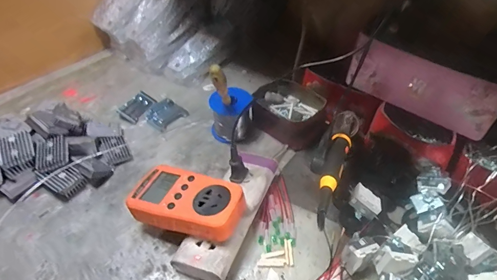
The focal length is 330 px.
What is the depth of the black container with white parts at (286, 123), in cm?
54.8
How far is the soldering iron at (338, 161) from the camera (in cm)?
38.7
